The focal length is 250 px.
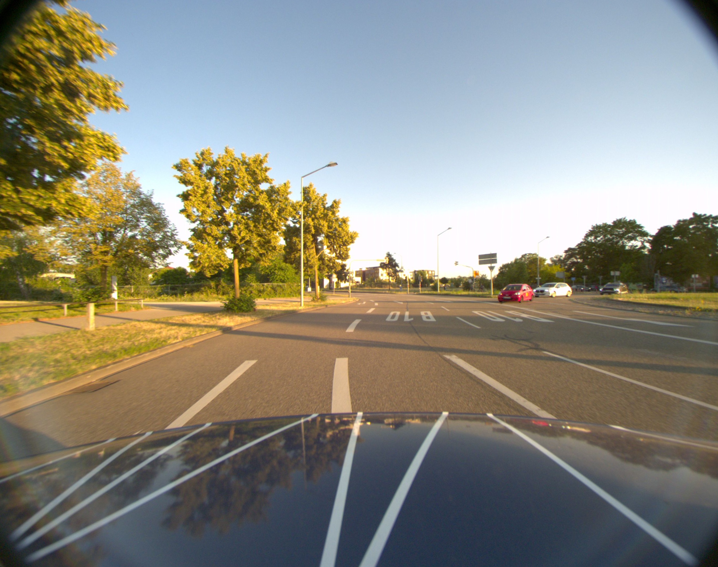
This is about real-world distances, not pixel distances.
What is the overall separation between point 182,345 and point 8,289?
127 feet

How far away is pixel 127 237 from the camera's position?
16.5 m

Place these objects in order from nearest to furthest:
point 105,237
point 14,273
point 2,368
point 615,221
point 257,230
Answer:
point 2,368 < point 257,230 < point 105,237 < point 14,273 < point 615,221

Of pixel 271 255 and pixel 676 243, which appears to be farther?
pixel 676 243

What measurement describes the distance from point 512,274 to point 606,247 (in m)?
37.9

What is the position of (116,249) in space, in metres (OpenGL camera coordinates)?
(-13.90, 2.10, -14.38)

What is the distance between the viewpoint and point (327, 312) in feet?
51.6

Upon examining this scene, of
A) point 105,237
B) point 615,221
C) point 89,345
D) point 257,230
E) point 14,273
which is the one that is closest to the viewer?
point 89,345

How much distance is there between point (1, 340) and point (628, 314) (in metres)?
23.9

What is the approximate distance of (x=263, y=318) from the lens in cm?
1240

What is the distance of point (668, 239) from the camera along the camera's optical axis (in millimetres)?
52987

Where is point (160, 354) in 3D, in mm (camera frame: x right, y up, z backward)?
(-4825, -1646, -6096)

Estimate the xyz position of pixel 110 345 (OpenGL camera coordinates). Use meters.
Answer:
(-7.08, -1.68, -7.16)

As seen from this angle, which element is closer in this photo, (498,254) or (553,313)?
(553,313)

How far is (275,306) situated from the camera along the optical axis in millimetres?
19581

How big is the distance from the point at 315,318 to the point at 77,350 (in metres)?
7.99

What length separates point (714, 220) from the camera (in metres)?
48.5

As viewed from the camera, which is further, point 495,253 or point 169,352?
point 495,253

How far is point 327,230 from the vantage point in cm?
2123

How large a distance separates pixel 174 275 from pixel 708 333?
97386mm

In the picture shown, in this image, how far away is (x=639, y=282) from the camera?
186 feet

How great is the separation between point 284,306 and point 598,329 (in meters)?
18.3

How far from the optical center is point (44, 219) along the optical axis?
21.3 ft
